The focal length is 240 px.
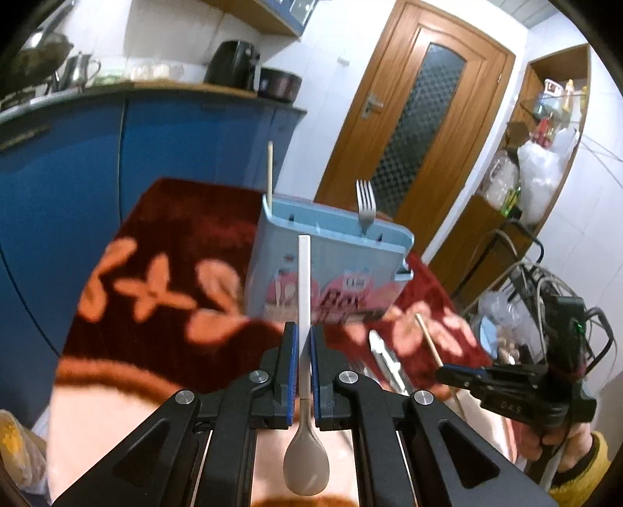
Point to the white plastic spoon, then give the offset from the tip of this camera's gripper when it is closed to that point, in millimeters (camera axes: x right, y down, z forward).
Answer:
(304, 296), offset (-1, -19, -3)

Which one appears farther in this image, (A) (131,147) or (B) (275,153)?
(B) (275,153)

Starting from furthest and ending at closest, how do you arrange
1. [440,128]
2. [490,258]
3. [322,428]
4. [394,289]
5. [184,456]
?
[440,128]
[490,258]
[394,289]
[322,428]
[184,456]

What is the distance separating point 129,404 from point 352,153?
5.241 feet

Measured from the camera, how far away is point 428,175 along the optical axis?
1325 millimetres

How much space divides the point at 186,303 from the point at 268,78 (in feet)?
4.505

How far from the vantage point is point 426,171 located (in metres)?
1.316

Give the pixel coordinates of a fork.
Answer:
[366, 203]

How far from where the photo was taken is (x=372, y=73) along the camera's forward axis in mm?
1090

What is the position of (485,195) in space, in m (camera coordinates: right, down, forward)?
(1.004, -0.398, 1.026)

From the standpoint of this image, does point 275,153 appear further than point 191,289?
Yes

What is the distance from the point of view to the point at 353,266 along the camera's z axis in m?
0.230

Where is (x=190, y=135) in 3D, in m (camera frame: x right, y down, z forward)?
(-0.379, -0.430, 0.635)

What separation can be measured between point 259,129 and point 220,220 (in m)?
0.899

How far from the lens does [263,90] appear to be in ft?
3.585

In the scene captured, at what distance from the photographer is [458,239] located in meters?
1.180

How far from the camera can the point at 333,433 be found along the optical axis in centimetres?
17.2

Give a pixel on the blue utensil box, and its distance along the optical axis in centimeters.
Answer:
(331, 269), 22.6 centimeters

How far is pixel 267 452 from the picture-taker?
0.472ft

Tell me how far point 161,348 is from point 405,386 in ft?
0.818
